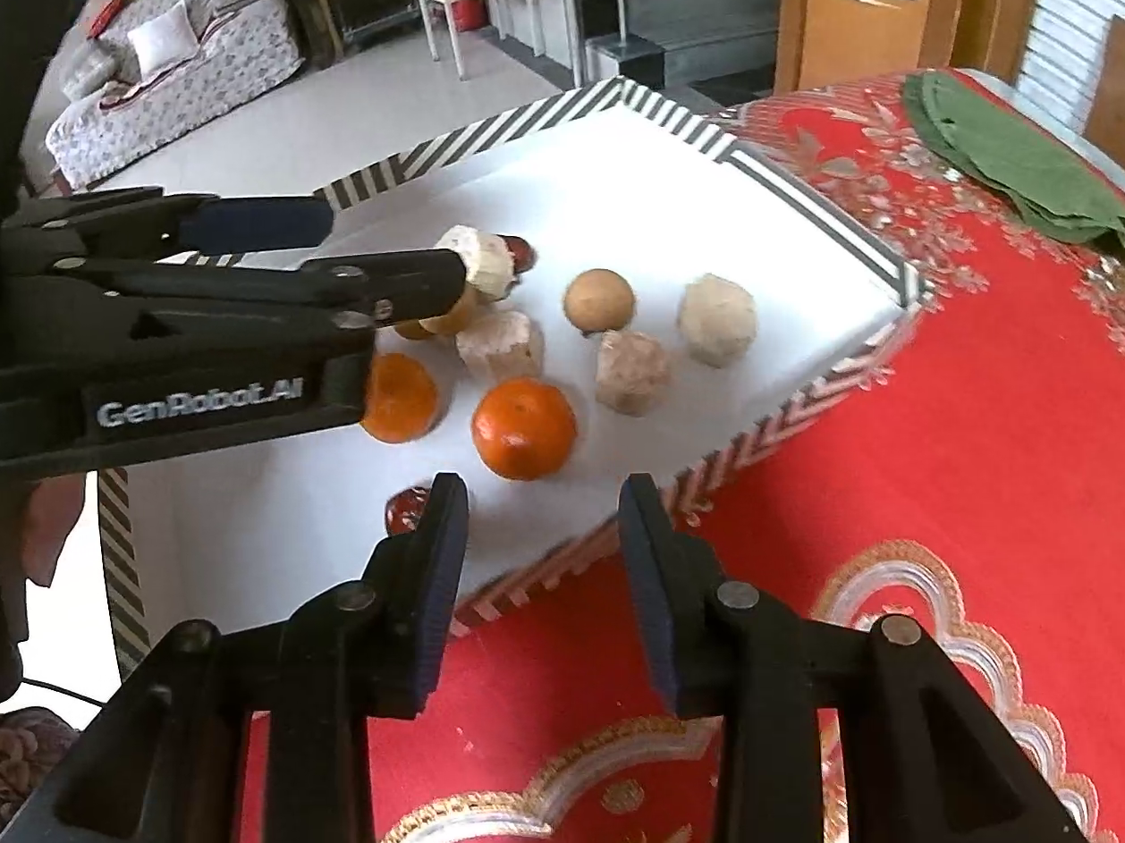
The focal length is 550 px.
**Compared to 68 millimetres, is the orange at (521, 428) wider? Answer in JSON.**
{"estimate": false}

